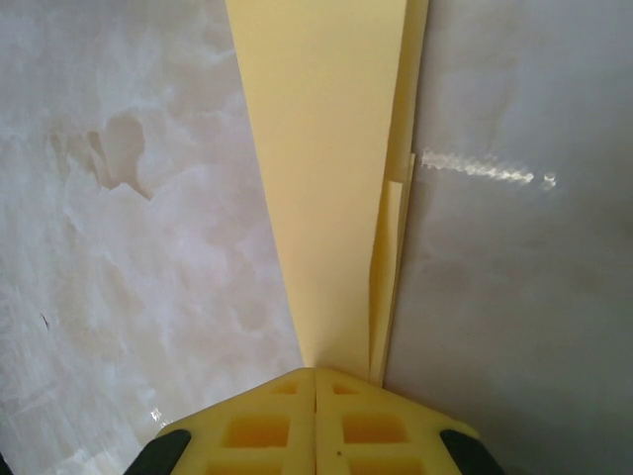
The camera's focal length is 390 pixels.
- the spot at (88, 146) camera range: 6 in
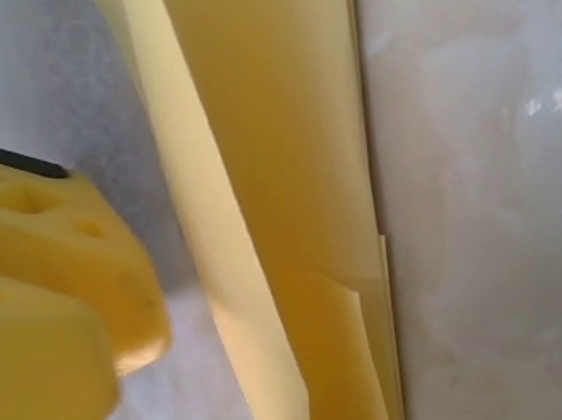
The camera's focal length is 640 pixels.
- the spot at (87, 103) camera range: 6 in
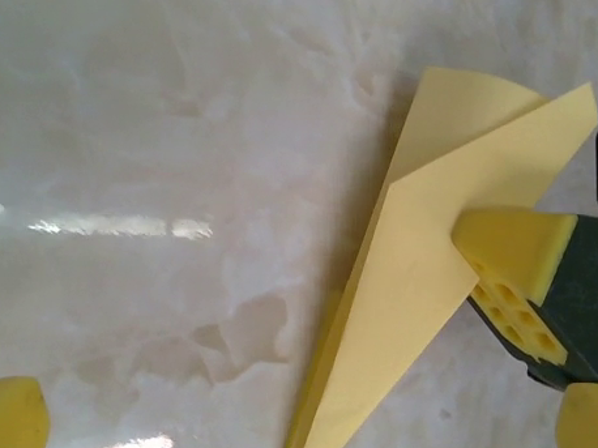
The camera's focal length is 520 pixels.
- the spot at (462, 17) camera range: 10 in
